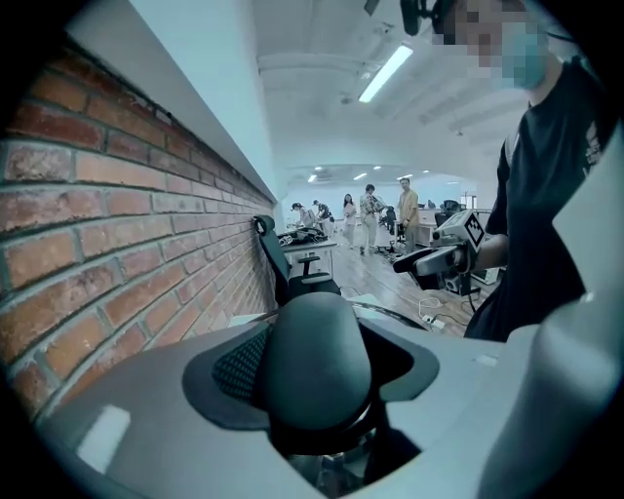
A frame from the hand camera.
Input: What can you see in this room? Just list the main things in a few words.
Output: Brick wall, office chair, people, desks, ceiling lights
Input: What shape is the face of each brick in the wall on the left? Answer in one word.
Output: Rectangular
Input: How far off is the spot at x=317, y=351 from whoever took this picture?
Output: Around 75 millimetres.
Input: Find the real distance, not the image one, between the spot at x=263, y=277 and the spot at x=317, y=351.
Output: Around 1287 millimetres.
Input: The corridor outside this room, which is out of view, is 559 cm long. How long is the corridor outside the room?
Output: The corridor is 559 cm long.
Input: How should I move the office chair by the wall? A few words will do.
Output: Hold its backrest and roll it gently
